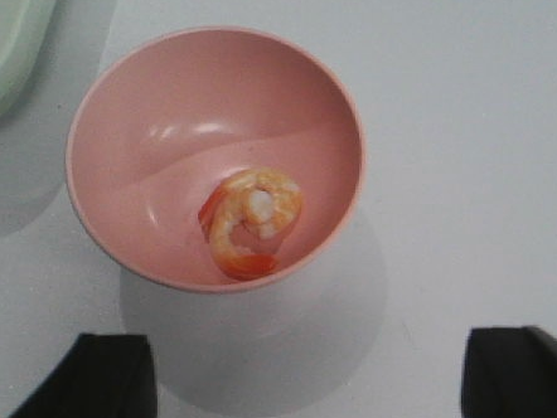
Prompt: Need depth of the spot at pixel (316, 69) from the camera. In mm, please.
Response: 305 mm.

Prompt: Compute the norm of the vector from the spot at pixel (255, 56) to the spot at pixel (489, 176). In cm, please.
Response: Approximately 14.7 cm.

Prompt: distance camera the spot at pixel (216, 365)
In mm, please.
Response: 307 mm from the camera.

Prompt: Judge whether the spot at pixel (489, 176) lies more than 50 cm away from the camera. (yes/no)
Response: No.

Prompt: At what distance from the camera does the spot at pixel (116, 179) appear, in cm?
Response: 31.0 cm or so.

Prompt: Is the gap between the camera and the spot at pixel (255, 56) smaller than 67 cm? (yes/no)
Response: Yes.

